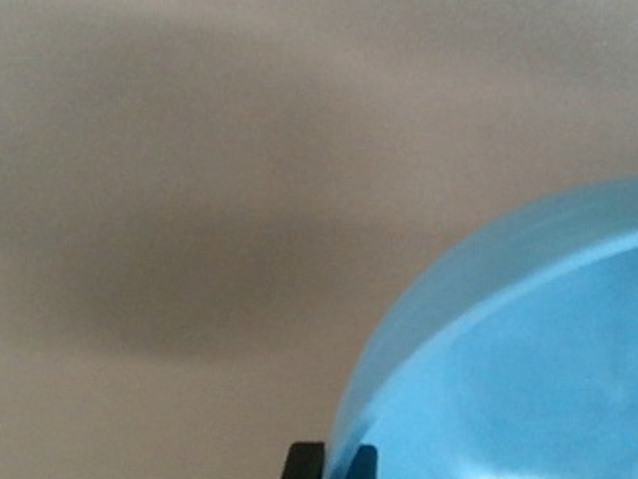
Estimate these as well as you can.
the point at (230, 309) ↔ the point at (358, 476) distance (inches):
7
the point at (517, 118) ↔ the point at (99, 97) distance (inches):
6
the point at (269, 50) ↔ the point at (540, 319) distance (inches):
6
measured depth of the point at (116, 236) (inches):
12
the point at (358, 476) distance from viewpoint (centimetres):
15
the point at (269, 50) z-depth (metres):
0.28
